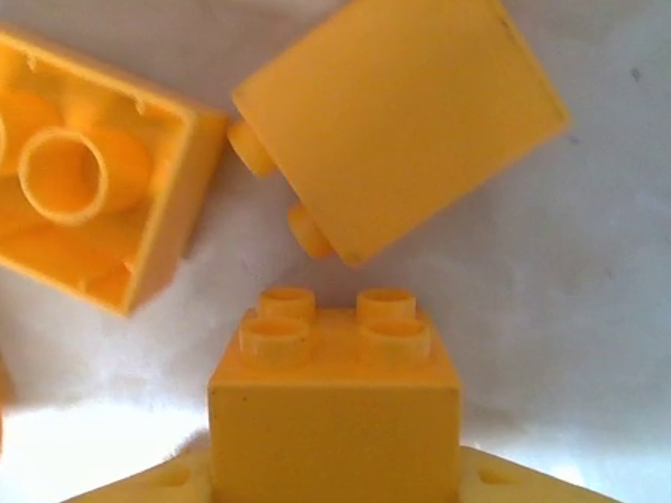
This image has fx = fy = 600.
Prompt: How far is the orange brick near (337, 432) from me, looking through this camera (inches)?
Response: 2.8 in

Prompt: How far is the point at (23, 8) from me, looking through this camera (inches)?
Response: 4.0 in

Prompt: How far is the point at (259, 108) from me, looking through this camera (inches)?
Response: 3.4 in

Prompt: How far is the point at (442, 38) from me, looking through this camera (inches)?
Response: 3.2 in

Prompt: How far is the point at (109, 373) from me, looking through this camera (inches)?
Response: 4.4 in

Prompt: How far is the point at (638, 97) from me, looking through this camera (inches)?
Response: 3.8 in

